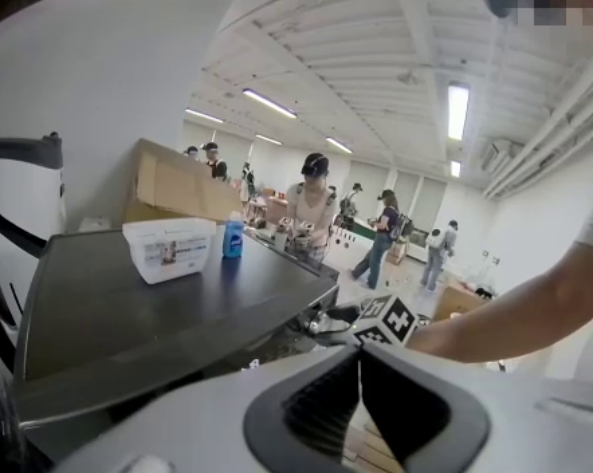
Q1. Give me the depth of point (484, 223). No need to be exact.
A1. 308 cm

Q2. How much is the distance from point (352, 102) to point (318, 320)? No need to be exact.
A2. 369 cm

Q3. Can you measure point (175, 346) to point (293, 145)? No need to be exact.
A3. 528 cm

